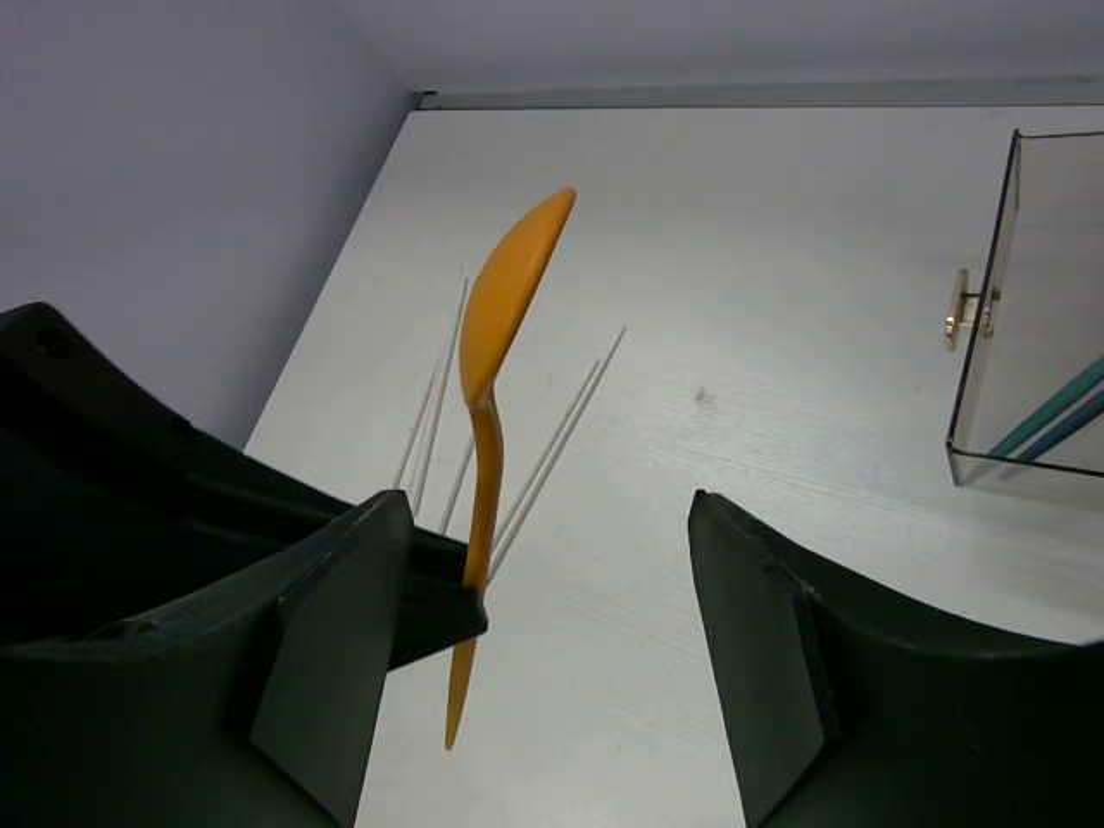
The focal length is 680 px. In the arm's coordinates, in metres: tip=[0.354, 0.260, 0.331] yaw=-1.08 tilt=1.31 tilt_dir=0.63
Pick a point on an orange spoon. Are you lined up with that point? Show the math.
Orange spoon: at (511, 275)
Where the gripper would land if lowered vertically: (806, 641)
Gap right in the picture ≈ 0.014 m (as if seen from straight overhead; perspective puts the point's pixel left of the landing spot)
Gap up in the picture ≈ 0.031 m
Picture right, in the arm's axes = (cos(yaw), sin(yaw)) = (cos(-1.08), sin(-1.08)) = (0.471, -0.882)
Picture up, in the arm's axes = (-sin(yaw), cos(yaw)) = (0.882, 0.471)
Move = gap right × picture right + gap up × picture up = 0.014 × (0.471, -0.882) + 0.031 × (0.882, 0.471) = (0.034, 0.002) m
New position = tip + move = (0.354, 0.260) + (0.034, 0.002) = (0.388, 0.262) m
Length of the move = √(0.034² + 0.002²) = 0.034 m
Lined up (within 0.02 m)? 0.034 ≥ 0.02, so no
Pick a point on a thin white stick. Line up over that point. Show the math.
Thin white stick: at (508, 542)
Where the gripper would land if lowered vertically: (806, 641)
Gap right in the picture ≈ -0.213 m
Gap up in the picture ≈ 0.085 m
Picture right, in the arm's axes = (cos(yaw), sin(yaw)) = (cos(-1.08), sin(-1.08)) = (0.471, -0.882)
Picture up, in the arm's axes = (-sin(yaw), cos(yaw)) = (0.882, 0.471)
Move = gap right × picture right + gap up × picture up = -0.213 × (0.471, -0.882) + 0.085 × (0.882, 0.471) = (-0.025, 0.228) m
New position = tip + move = (0.354, 0.260) + (-0.025, 0.228) = (0.329, 0.488) m
Length of the move = √((-0.025)² + 0.228²) = 0.229 m
Lined up to begin with (within 0.02 m)? 0.229 ≥ 0.02, so no
